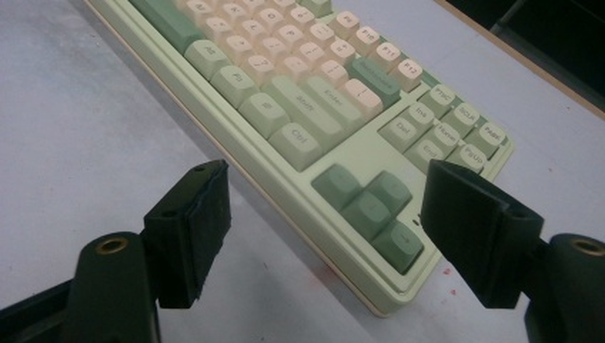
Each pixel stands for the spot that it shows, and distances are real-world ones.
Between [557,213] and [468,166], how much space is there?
118 millimetres

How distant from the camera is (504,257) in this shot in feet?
0.228

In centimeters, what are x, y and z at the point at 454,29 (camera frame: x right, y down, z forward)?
(18.2, -17.0, 36.8)

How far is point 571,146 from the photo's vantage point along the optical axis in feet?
0.968

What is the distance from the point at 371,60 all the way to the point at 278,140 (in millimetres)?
101

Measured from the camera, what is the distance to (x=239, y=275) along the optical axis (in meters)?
0.134

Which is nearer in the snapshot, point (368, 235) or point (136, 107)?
point (368, 235)

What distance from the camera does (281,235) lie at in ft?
0.495

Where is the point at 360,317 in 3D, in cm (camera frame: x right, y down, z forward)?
(2.6, 6.6, 14.0)

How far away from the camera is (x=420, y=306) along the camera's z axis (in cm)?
15.2

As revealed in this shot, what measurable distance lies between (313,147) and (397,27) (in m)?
0.241

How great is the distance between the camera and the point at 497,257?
0.232 ft

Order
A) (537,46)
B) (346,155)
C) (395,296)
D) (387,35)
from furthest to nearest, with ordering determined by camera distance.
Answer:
1. (537,46)
2. (387,35)
3. (346,155)
4. (395,296)

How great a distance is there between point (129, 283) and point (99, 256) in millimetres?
13

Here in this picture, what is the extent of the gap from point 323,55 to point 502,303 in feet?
0.529

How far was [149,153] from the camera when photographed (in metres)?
0.153

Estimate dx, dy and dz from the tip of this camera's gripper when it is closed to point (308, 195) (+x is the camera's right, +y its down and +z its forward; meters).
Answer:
(-0.006, 0.004, 0.030)

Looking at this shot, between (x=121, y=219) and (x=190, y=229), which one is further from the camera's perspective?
(x=121, y=219)

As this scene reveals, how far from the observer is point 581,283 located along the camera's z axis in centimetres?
5.4

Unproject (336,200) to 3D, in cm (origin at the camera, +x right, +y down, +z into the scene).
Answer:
(1.6, 1.3, 14.2)

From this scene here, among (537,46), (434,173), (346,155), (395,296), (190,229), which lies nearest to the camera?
(190,229)

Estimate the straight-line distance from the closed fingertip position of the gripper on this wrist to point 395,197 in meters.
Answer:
0.051

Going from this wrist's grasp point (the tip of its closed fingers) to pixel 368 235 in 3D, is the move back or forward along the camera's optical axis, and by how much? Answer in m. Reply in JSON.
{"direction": "forward", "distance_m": 0.025}

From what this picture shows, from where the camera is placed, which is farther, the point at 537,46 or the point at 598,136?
the point at 537,46

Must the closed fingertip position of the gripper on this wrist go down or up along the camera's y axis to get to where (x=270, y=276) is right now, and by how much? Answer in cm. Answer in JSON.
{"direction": "down", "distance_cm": 4.0}

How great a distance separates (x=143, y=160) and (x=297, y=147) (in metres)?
0.075

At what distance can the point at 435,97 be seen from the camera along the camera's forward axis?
0.635ft
